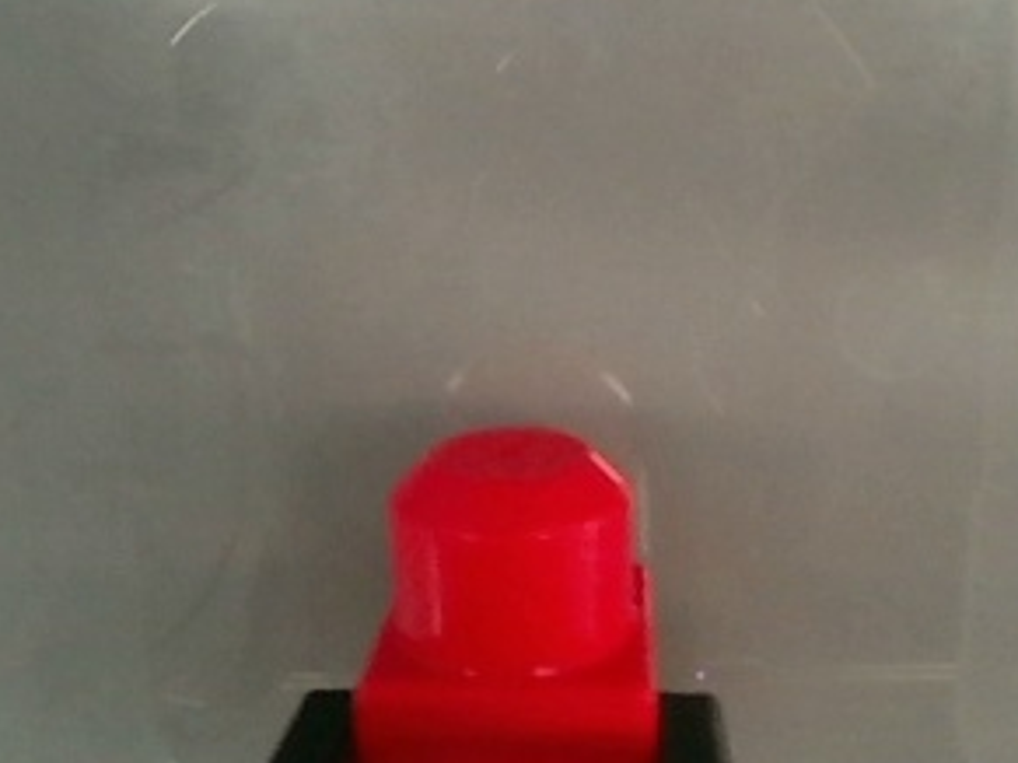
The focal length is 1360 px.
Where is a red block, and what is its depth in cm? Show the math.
Pixel: (502, 761)
Opposite edges: (354, 716), (658, 707)
Apparent size = √((658 - 354)² + (716 - 707)²) = 304 px
Real size ≈ 3.1 cm
Distance from the camera = focal length × real size / apparent size = 1360 × 3.1 / 304 = 13.9 cm
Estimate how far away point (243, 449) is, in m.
0.164
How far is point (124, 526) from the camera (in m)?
0.168
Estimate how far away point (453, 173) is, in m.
0.154
